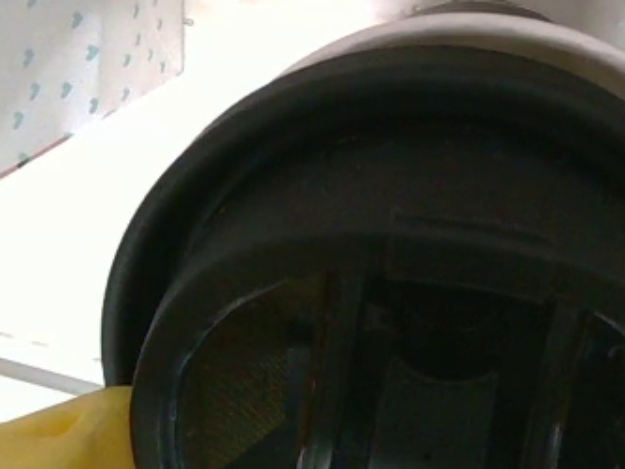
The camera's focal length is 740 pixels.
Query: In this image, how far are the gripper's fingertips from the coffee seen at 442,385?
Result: Estimated at 1.6 cm.
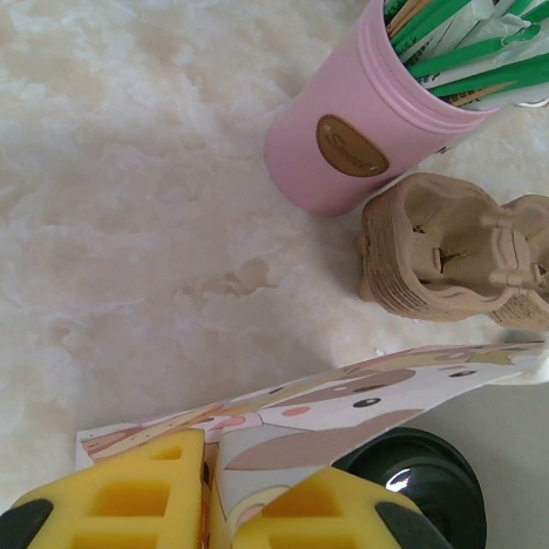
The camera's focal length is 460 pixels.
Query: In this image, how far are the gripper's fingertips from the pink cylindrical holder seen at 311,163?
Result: Estimated at 29.4 cm.
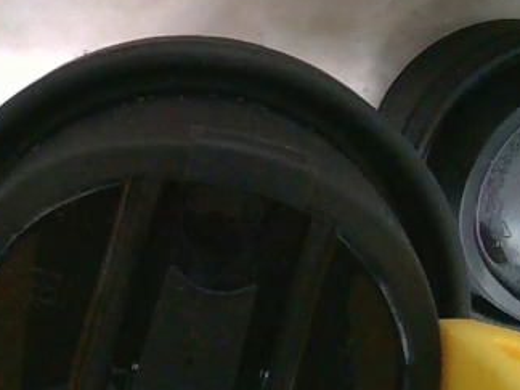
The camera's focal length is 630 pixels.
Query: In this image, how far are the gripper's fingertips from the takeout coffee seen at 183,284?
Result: Estimated at 2.1 cm.
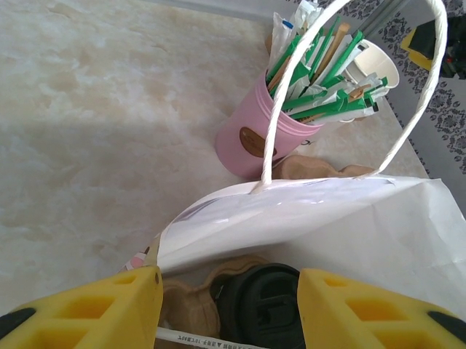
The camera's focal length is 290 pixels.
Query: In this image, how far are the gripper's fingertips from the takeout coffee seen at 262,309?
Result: Estimated at 18.0 cm.
